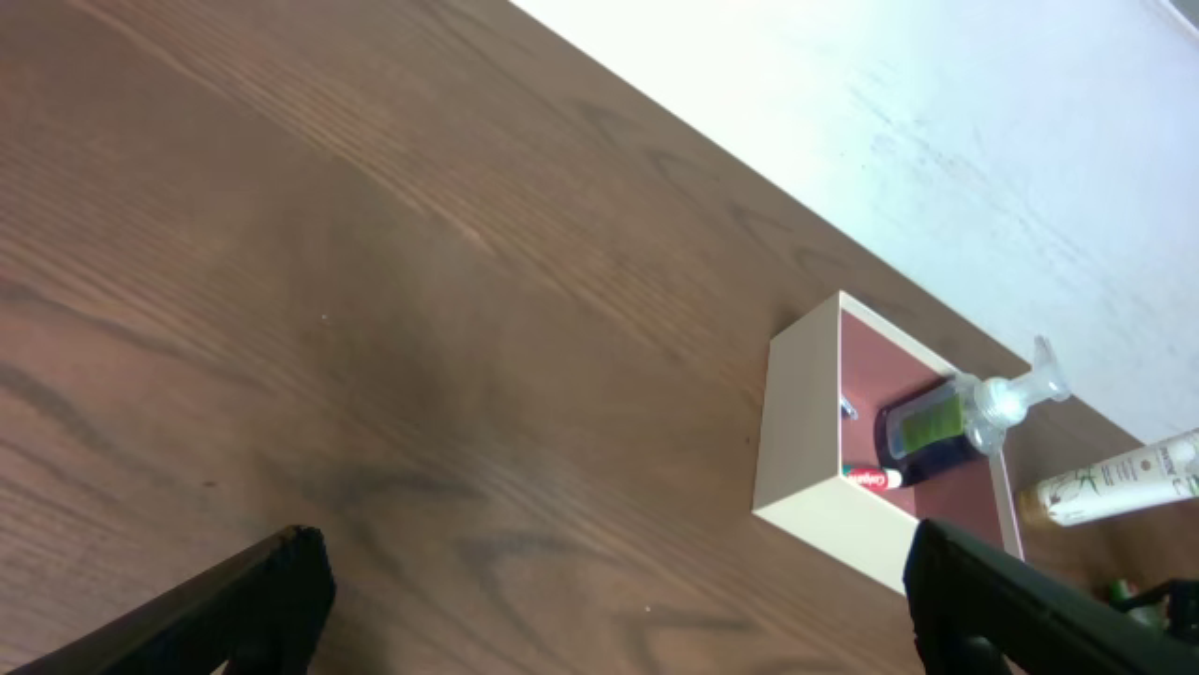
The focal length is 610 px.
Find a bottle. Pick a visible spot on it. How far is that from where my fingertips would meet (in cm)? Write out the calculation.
Where the fingertips would meet: at (597, 554), depth ≈ 9.5 cm
Bottle: at (943, 428), depth ≈ 52.7 cm
Ahead = object depth - fingertip depth = 52.7 - 9.5 = 43.2 cm
Right of the fingertips ≈ 29.6 cm
Down from the fingertips ≈ 4.4 cm
Total distance = √(ahead² + right² + down²) = √(43.2² + 29.6² + 4.4²) = 52.6 cm
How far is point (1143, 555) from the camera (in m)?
0.745
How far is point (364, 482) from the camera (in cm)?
34.9
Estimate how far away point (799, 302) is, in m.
0.652
